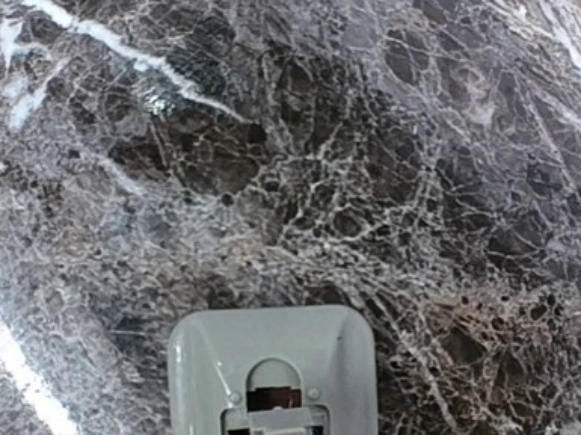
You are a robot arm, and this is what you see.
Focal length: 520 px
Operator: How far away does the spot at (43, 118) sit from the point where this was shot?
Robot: 144 millimeters
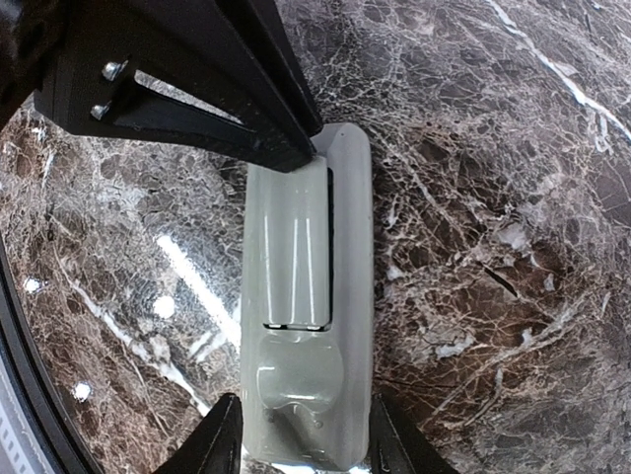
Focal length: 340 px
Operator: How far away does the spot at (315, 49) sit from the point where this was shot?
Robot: 154 millimeters
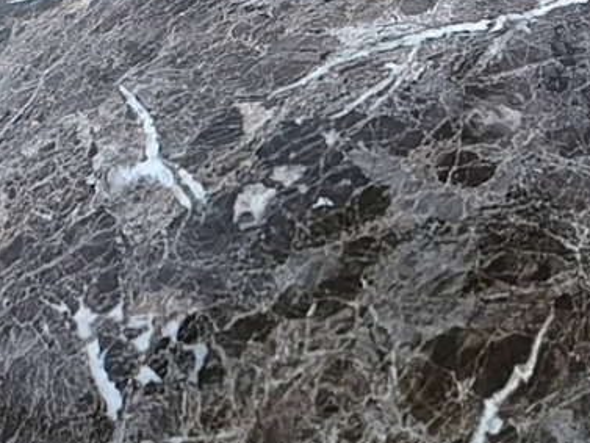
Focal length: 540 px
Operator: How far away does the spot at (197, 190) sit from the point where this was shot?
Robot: 179 millimeters
